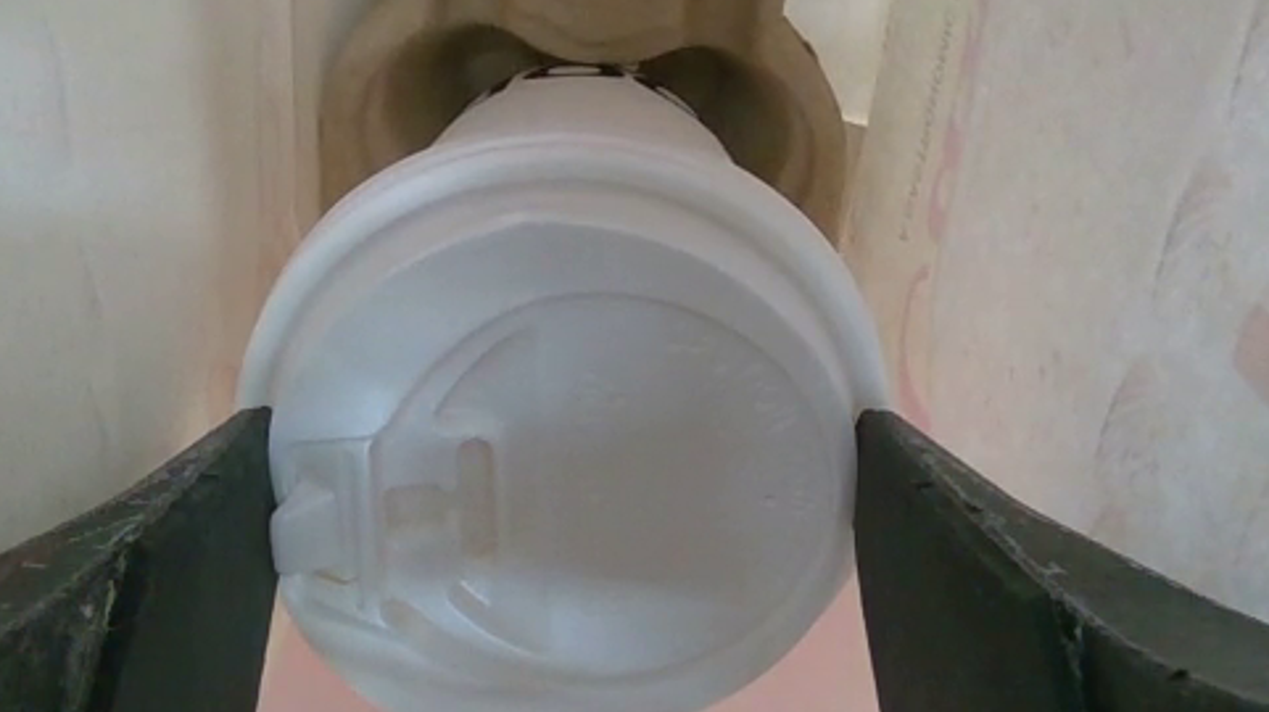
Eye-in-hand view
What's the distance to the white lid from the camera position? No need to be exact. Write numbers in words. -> Thirteen centimetres
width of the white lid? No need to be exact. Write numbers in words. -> Eight centimetres
